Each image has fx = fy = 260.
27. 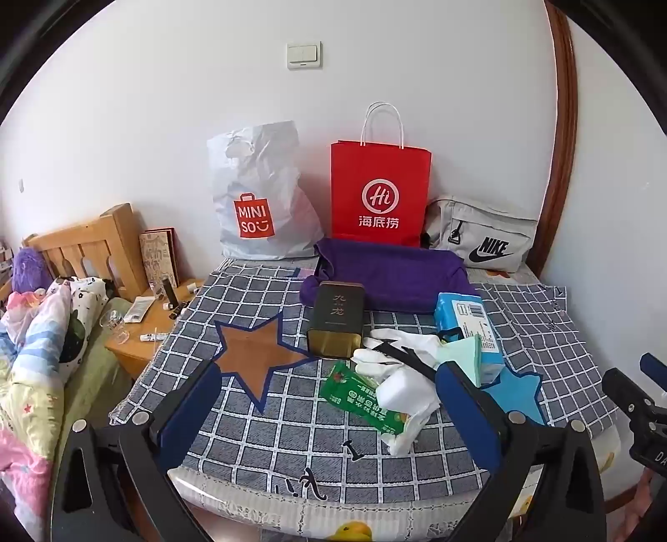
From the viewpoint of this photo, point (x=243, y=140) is 0.41 meters away.
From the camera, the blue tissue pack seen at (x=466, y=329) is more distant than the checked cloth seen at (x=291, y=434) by 0.07 meters.
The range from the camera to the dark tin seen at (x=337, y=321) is 0.37 meters.
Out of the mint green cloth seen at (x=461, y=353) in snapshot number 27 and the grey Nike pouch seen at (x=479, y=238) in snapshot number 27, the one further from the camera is the grey Nike pouch.
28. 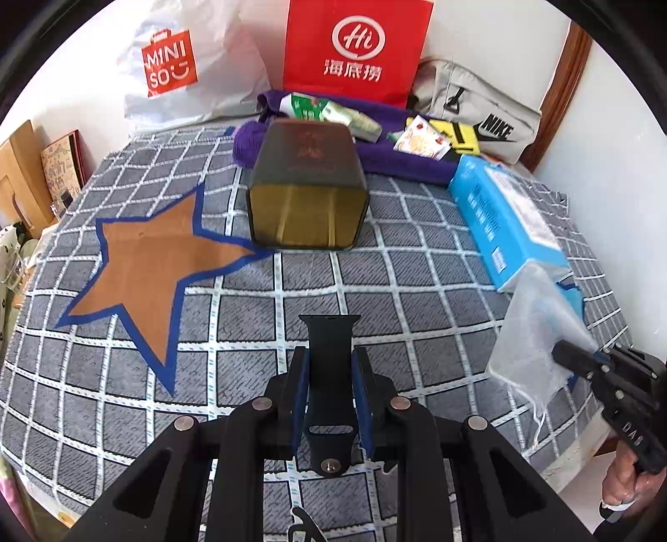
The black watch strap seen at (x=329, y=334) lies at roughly 0.13 meters from the camera.
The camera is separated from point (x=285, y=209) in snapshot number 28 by 0.16 meters.
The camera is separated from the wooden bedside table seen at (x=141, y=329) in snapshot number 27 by 0.63 meters.
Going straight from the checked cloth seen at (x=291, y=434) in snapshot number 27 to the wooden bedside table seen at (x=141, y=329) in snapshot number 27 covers 0.64 meters.
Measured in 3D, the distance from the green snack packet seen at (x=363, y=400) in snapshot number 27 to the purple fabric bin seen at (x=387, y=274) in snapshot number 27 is 0.33 meters.
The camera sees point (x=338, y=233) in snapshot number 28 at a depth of 0.19 meters.
